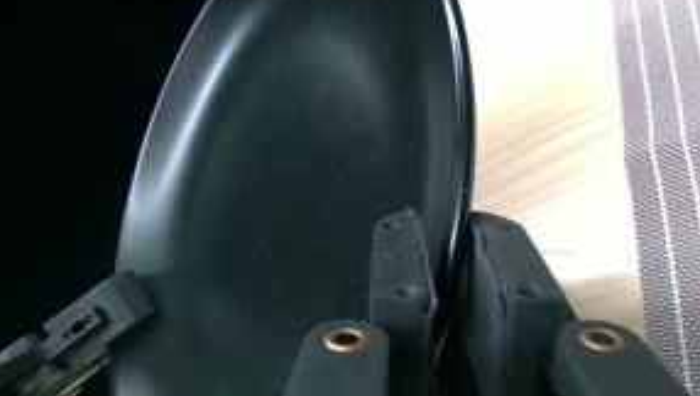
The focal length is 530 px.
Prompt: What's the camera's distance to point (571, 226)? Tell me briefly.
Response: About 23.3 centimeters.

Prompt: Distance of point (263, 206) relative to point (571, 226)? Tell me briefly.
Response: Around 13.6 centimeters, point to point.

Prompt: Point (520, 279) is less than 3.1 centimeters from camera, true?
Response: no

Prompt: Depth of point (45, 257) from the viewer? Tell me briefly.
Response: I'd say 135.6 centimeters.

